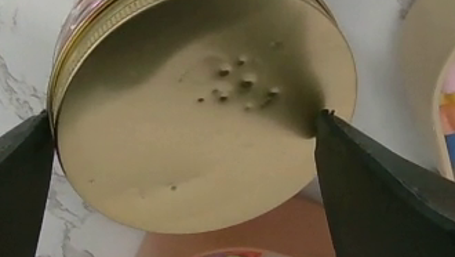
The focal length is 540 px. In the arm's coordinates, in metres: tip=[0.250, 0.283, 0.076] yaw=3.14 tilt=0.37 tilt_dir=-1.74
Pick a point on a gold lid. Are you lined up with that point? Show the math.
Gold lid: pixel (190, 91)
Where the gripper would land: (183, 130)
Error right in the picture ≈ 0.002 m
Error up in the picture ≈ 0.016 m
Picture right, in the arm's axes = (cos(yaw), sin(yaw)) = (cos(3.14), sin(3.14)) = (-1.000, 0.002)
Picture up, in the arm's axes = (-sin(yaw), cos(yaw)) = (-0.002, -1.000)
Move = error right · picture right + error up · picture up = 0.002 · (-1.000, 0.002) + 0.016 · (-0.002, -1.000) = (-0.002, -0.016) m
Goal = tip + move = (0.250, 0.283) + (-0.002, -0.016) = (0.248, 0.267) m
Distance to move = √((-0.002)² + (-0.016)²) = 0.016 m
Lined up (within 0.02 m)? 0.016 < 0.02, so yes
